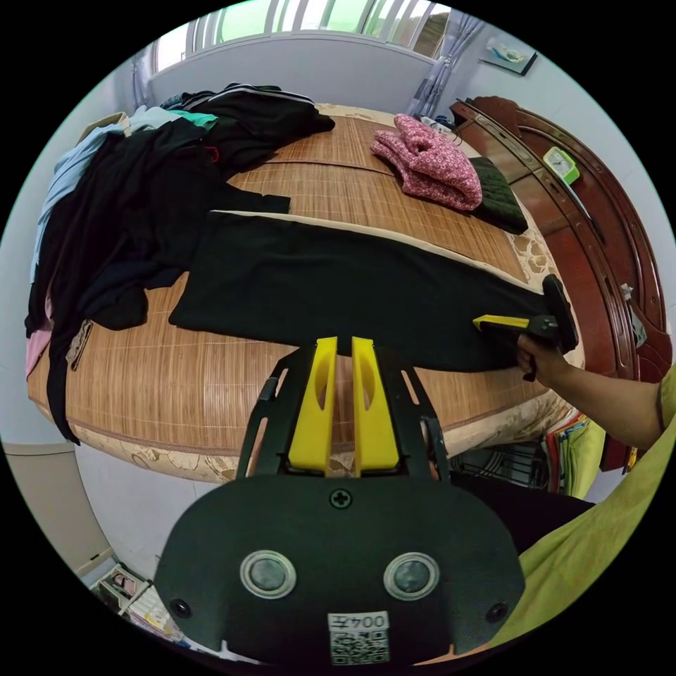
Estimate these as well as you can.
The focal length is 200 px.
Looking through the camera, the spot at pixel x=242, y=356 is about 14.4in away.
Looking through the camera, the spot at pixel x=376, y=248 is about 18.0in away.
The spot at pixel x=222, y=305 sits 14.5in from the camera.
In the real scene, the spot at pixel x=388, y=301 and the spot at pixel x=173, y=406 are separated by 20.8in, point to point.
The distance between the lens and the spot at pixel x=388, y=301 is 17.1in.
